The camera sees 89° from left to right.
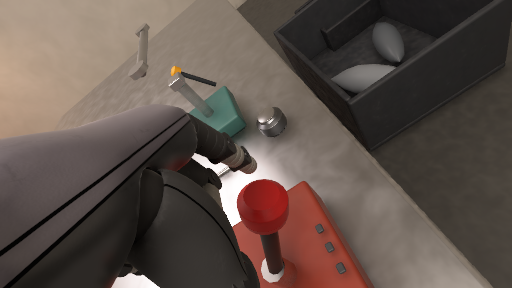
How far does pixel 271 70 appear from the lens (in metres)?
0.638

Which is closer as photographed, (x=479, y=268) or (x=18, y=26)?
(x=479, y=268)

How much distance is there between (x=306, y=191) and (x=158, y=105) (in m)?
0.255

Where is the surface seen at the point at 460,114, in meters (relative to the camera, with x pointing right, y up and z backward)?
(0.923, 0.133, -1.188)

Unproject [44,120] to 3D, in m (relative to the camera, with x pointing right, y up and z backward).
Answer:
(-2.928, 0.325, -3.642)

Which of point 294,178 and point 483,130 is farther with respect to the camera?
point 483,130

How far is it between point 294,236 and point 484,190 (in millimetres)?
1062

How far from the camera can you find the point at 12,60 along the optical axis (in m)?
3.102

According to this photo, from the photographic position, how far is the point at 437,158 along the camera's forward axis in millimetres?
1137

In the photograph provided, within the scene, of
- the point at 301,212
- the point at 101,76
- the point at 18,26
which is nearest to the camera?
the point at 301,212

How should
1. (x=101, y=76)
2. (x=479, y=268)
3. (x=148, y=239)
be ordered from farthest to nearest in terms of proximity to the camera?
(x=101, y=76) → (x=479, y=268) → (x=148, y=239)

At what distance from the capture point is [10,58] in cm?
308.4

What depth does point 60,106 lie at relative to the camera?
358.6 centimetres

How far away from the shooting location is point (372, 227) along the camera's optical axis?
0.325m

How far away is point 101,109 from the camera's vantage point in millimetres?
1217

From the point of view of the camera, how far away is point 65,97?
139.03 inches

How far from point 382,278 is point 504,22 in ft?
4.165

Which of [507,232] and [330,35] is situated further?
[330,35]

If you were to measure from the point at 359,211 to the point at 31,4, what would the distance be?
3.908 m

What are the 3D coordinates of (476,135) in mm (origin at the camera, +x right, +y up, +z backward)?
(927, 36, -1106)

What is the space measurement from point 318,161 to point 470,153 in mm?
1022

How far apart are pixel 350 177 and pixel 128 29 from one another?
3.643 meters

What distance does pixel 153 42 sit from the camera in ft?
4.533
